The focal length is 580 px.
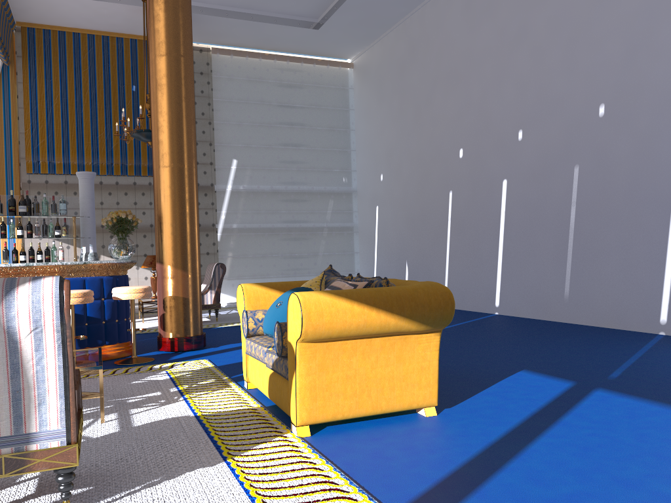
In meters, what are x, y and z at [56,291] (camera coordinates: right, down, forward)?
(-1.09, 0.12, 2.17)

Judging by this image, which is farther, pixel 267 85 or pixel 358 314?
pixel 267 85

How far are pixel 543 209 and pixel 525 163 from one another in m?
0.80

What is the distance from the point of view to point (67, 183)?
1186cm

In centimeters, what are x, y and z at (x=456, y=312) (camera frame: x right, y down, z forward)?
(187, 94, 1001)

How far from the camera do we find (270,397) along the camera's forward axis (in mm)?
3914

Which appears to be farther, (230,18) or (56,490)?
(230,18)

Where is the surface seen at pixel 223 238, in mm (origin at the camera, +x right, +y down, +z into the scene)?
(-2784, -423, 12956)

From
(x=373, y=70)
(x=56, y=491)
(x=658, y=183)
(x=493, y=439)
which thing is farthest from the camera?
(x=373, y=70)

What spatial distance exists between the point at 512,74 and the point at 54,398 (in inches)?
327

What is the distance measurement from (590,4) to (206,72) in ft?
27.6

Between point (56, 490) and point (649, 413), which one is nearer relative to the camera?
point (56, 490)

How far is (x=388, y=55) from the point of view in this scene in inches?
494

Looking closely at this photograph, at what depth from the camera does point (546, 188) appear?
8.33m

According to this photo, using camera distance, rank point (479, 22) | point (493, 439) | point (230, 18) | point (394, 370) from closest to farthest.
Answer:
point (493, 439) → point (394, 370) → point (479, 22) → point (230, 18)

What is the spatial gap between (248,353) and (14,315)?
2.40m

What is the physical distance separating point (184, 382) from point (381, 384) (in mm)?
2114

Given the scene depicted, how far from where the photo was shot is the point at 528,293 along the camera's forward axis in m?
8.74

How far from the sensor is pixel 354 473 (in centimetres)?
275

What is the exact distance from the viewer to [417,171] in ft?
38.0

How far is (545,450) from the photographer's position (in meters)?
2.97

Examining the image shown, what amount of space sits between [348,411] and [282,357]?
0.52 metres

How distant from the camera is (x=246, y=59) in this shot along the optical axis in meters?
13.2
